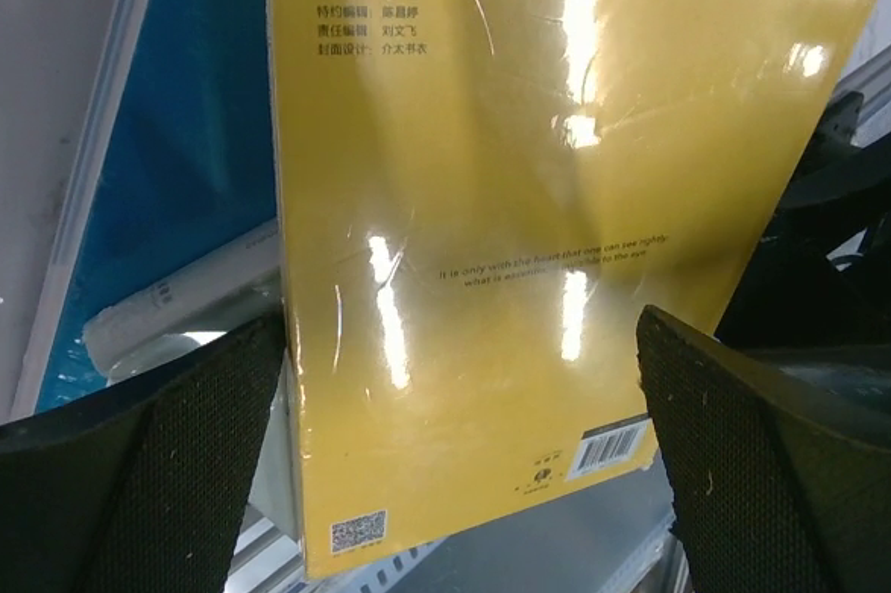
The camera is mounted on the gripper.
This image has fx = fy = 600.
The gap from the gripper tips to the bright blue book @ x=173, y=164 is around 0.074 m.
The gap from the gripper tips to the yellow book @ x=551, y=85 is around 0.060 m.
